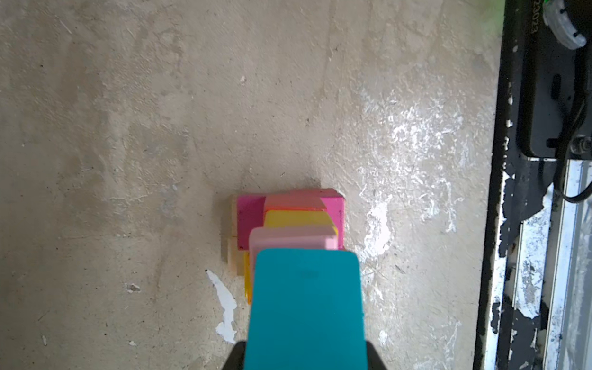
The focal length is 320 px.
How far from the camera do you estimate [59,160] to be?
21.3 centimetres

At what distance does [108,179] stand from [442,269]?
0.241 m

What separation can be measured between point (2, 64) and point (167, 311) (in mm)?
184

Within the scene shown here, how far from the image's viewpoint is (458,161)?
223 millimetres

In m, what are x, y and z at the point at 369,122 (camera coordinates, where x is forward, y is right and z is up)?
(0.218, 0.051, 0.040)

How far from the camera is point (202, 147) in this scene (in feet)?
0.706

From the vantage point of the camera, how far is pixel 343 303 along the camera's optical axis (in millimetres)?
84

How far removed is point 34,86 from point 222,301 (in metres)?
0.180

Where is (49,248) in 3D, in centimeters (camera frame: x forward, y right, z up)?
(21.9, -16.6, -4.0)

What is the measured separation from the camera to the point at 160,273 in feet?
0.734

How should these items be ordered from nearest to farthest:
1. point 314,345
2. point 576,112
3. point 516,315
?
point 314,345 → point 576,112 → point 516,315

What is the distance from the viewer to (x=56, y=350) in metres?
0.227

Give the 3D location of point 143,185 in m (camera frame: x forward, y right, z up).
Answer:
(0.217, -0.103, 0.000)

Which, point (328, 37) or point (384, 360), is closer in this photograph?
point (328, 37)

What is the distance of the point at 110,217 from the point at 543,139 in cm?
30.0

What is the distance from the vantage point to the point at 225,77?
0.692ft

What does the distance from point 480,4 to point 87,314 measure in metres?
0.336

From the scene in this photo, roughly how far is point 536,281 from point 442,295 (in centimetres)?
7.3

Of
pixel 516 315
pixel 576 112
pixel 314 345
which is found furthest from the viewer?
pixel 516 315

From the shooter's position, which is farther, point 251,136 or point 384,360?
point 384,360

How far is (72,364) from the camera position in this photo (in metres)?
0.229

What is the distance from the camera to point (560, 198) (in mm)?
229
